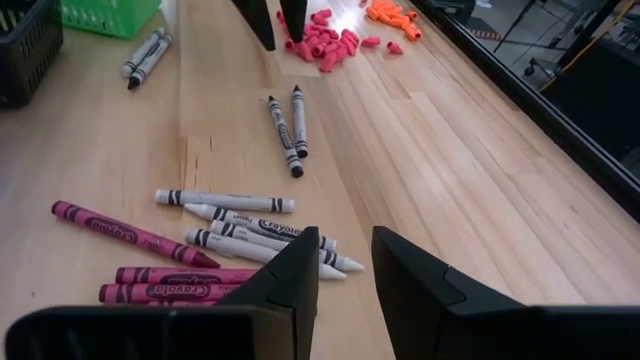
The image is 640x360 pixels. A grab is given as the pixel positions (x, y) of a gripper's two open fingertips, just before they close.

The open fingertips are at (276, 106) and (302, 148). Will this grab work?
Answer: No

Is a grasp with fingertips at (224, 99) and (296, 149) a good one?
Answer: No

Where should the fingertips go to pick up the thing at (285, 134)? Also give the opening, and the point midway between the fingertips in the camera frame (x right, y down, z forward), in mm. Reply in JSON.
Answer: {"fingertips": [[254, 123], [319, 128]], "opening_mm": 53, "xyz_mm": [-24, -44, 263]}

